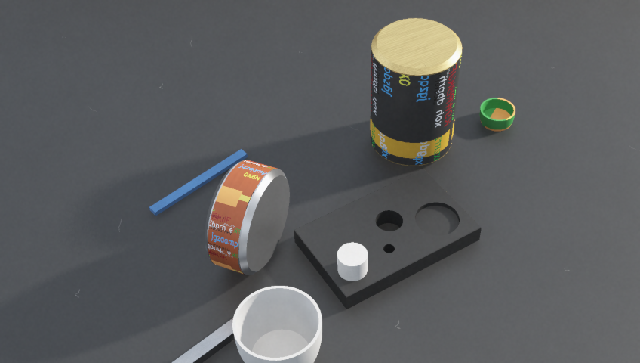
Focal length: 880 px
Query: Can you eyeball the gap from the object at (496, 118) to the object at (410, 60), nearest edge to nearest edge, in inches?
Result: 1.2
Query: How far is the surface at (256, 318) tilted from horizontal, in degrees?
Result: 79
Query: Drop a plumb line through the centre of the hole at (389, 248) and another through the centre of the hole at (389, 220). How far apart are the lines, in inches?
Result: 1.1
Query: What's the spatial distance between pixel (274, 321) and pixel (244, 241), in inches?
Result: 2.5
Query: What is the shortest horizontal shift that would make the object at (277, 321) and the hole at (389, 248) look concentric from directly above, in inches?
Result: 4.7
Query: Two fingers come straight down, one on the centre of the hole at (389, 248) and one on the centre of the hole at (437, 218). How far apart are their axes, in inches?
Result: 2.0
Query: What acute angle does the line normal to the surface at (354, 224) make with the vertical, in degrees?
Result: 0
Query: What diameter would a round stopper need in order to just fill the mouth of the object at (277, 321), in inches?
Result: 2.3
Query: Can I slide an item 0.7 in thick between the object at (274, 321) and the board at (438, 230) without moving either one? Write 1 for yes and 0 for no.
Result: 1
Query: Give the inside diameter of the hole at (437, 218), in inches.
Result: 1.4
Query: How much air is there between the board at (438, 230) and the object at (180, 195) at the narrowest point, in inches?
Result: 4.1
